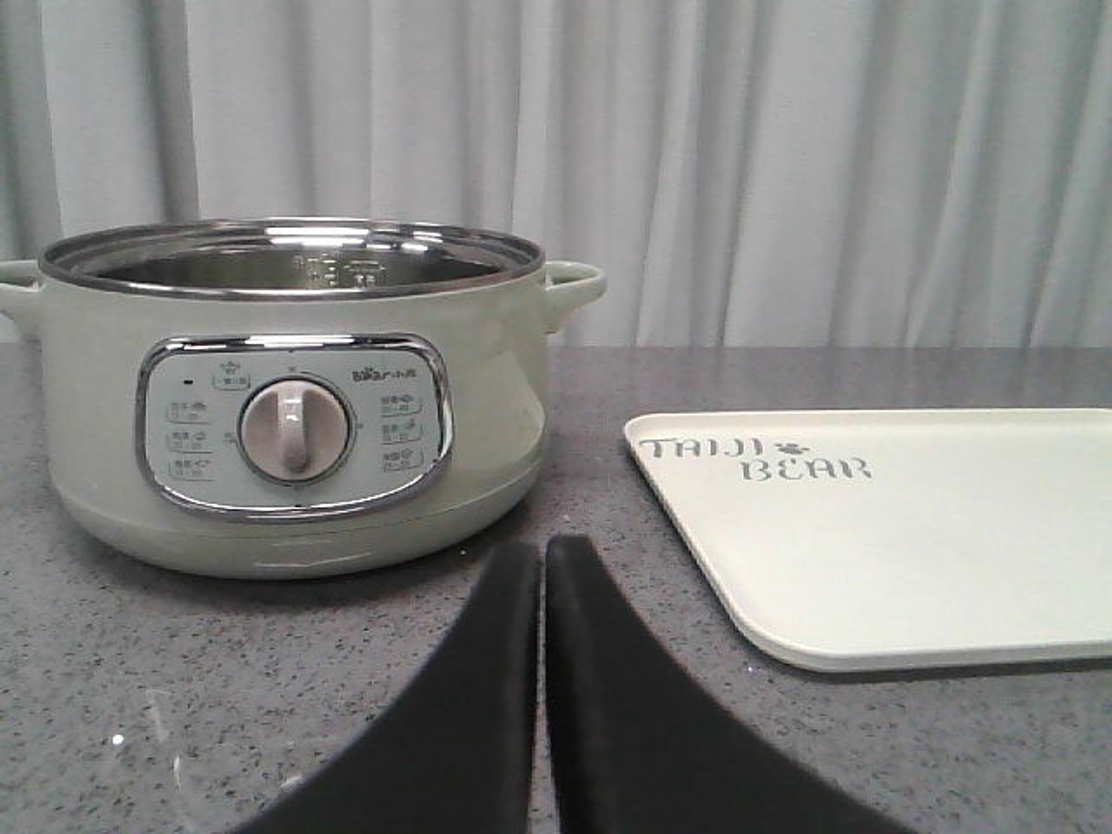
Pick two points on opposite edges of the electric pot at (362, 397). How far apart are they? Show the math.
Real size ≈ 22.3 cm
Edge pixels: (44, 397), (544, 397)
Size in the image = 544 - 44 = 500 px
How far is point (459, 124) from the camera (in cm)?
75.6
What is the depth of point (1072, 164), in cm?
80.0
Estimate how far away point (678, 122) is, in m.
0.74
